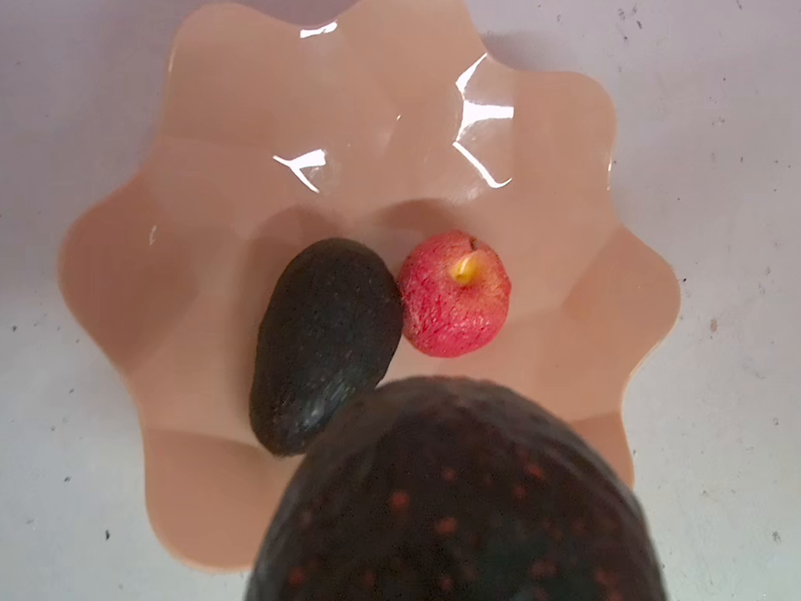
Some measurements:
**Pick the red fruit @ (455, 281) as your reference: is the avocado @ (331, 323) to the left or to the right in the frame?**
left

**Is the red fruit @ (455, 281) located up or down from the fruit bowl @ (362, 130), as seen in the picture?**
down

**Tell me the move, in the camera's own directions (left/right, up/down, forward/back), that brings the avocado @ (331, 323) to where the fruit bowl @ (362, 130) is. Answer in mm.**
right 7, up 93, forward 46

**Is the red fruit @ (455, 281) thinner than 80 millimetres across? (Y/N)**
Y

